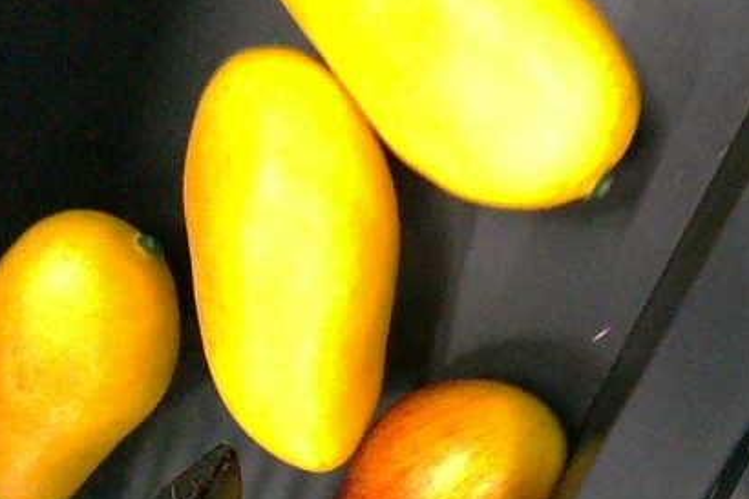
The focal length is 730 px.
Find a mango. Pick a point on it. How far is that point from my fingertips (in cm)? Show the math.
Where the fingertips would meet: at (536, 477), depth ≈ 10.0 cm
Mango: at (293, 251), depth ≈ 19.3 cm
Ahead = object depth - fingertip depth = 19.3 - 10.0 = 9.3 cm
Right of the fingertips ≈ -5.7 cm
Down from the fingertips ≈ -3.9 cm
Straight-line distance = √(ahead² + right² + down²) = √(9.3² + (-5.7)² + (-3.9)²) = 11.6 cm
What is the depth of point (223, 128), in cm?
19.5
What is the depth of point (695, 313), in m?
0.167
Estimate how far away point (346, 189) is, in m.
0.193
